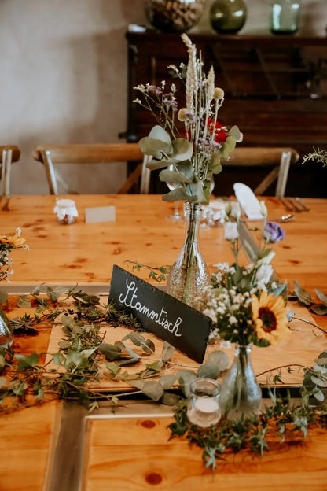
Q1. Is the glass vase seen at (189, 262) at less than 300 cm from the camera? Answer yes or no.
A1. Yes

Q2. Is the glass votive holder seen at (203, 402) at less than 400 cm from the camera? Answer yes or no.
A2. Yes

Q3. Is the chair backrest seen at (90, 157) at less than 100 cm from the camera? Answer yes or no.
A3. No

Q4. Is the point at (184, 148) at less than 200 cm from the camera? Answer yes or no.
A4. Yes

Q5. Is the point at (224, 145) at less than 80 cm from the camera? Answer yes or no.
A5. No

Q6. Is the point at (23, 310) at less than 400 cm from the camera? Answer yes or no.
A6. Yes

